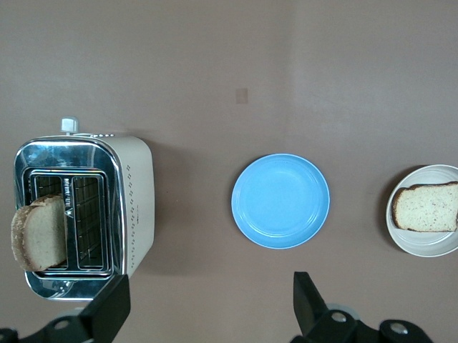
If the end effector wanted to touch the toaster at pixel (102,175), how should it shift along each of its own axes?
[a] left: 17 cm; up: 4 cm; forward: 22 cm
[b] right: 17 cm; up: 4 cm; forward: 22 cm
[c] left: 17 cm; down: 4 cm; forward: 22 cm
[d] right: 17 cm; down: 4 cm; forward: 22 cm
[a] left: 17 cm; up: 4 cm; forward: 22 cm
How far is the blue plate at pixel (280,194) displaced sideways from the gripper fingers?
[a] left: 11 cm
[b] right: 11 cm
[b] right: 11 cm
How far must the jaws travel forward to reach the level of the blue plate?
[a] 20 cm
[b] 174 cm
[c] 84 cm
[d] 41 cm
[d] 41 cm
